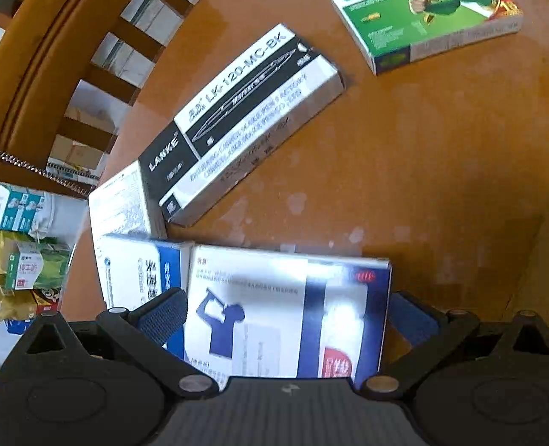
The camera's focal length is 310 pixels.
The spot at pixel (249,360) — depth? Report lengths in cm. That's 16.2 cm.
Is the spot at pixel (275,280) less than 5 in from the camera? No
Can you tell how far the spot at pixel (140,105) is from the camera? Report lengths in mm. 271 mm.
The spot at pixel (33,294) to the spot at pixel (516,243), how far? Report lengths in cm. Best guess: 176.9 cm.
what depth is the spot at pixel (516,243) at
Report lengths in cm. About 14.9 cm from the camera.
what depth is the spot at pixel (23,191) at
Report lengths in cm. Around 105.5 cm.
